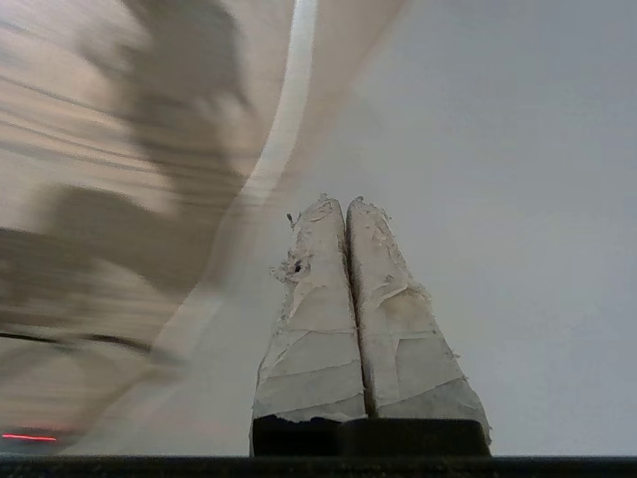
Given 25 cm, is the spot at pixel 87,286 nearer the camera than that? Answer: nope
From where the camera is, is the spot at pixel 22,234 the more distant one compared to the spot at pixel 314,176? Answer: nope
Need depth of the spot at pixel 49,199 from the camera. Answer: 50 cm
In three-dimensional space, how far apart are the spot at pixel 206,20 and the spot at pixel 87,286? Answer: 38 cm
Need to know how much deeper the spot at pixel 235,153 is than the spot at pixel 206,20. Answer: 11 cm
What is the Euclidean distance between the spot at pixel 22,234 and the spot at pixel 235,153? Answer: 28 cm
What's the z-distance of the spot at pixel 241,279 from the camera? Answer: 67 cm
